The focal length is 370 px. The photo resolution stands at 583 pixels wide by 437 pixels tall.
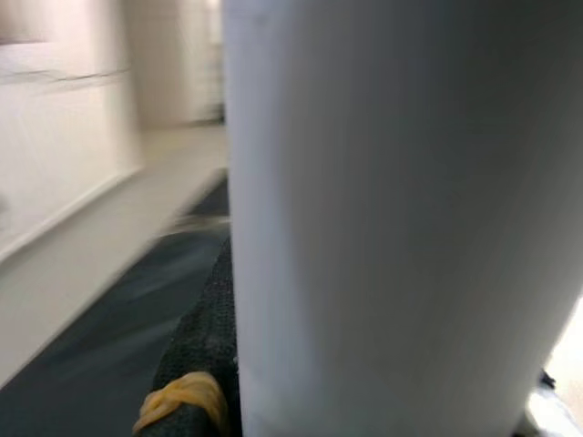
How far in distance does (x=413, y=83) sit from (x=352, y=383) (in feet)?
0.156

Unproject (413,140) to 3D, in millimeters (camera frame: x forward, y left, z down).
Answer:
(47, -15, -9)

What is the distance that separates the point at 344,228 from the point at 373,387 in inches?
1.14

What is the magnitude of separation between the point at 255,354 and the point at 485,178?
47 mm

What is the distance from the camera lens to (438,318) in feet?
0.180

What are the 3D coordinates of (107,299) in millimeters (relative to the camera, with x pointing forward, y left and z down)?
(366, 187, 85)

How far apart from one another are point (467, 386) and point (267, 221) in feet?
0.138

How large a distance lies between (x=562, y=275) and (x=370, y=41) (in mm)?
42

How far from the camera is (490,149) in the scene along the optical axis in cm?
4.6

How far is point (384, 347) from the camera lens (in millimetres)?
59

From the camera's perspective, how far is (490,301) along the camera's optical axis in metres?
0.053

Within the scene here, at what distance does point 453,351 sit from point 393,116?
0.037 m

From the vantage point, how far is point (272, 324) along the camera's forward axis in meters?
0.062

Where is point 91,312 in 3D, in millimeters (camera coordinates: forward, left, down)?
(348, 193, 93)

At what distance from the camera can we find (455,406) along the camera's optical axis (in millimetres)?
62

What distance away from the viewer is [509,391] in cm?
6.2

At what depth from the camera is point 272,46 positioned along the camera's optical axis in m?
0.049

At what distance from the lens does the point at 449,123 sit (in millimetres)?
45
